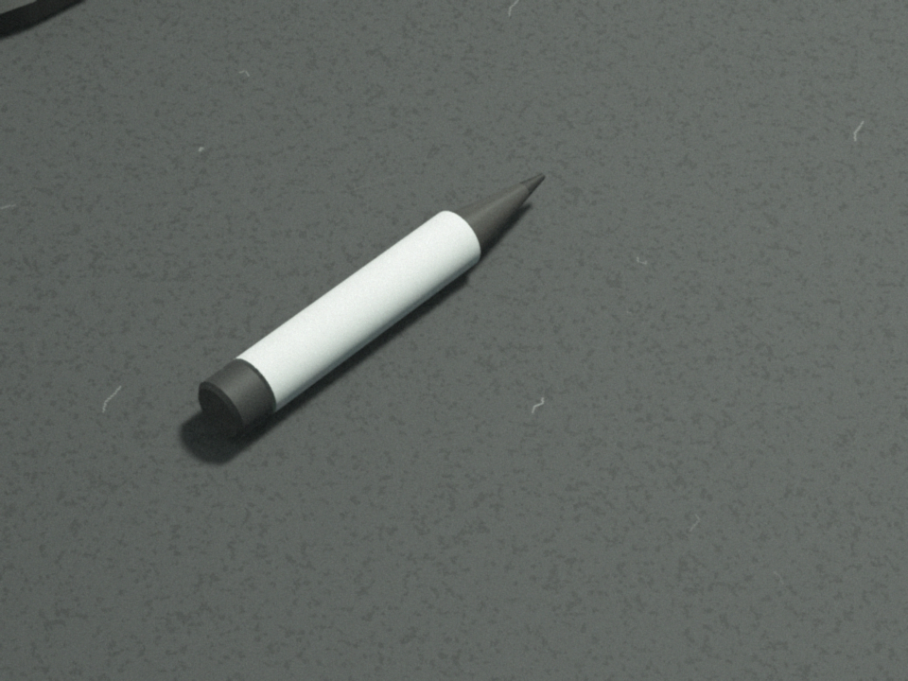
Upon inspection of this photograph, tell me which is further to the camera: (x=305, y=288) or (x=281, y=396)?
(x=305, y=288)

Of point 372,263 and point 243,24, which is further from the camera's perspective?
point 243,24

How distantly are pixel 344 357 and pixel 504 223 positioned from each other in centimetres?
5.2

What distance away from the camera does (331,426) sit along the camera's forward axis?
0.420m

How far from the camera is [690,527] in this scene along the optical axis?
16.19 inches

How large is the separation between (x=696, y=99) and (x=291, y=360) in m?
0.134

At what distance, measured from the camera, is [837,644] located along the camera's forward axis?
0.396m

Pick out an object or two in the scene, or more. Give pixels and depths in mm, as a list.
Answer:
- marker (355, 312): 423 mm

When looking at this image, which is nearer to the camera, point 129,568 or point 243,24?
point 129,568

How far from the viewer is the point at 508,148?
0.475m

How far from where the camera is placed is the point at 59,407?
41.7cm

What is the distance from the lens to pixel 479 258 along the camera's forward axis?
445mm

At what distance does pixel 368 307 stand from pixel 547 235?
0.054m

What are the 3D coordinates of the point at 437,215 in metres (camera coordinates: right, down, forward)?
(-0.004, -0.027, 0.444)

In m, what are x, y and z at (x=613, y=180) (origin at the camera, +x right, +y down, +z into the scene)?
(0.036, -0.037, 0.472)

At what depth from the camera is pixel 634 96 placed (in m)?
0.490

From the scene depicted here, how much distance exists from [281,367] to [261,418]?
1.1 cm

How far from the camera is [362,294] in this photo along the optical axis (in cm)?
42.5
